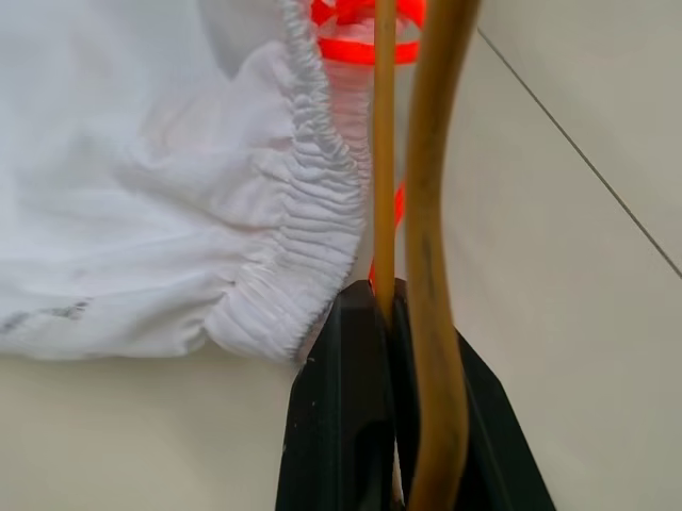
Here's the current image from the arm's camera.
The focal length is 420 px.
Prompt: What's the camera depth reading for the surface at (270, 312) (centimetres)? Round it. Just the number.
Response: 9

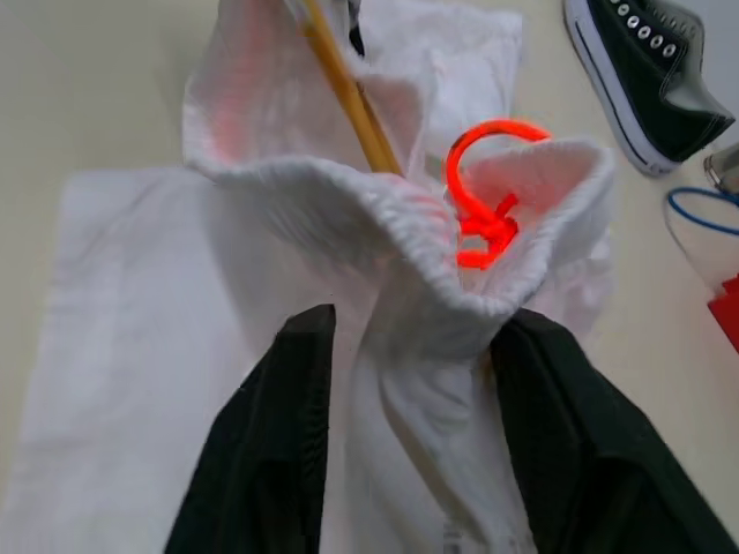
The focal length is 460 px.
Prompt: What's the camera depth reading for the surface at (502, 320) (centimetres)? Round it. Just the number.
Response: 7

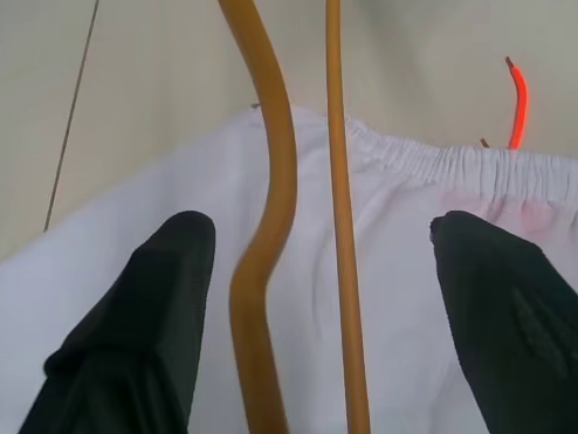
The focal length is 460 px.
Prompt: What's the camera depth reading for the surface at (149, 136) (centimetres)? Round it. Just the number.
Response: 30

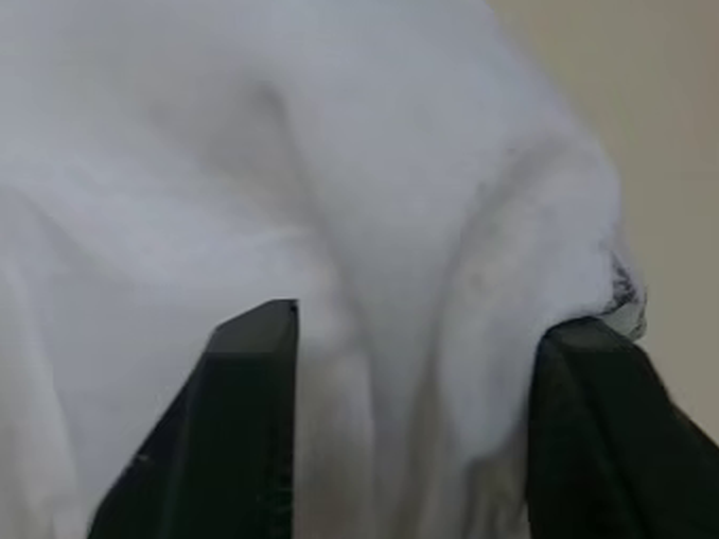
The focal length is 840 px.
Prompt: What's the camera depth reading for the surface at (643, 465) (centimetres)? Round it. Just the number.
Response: 7

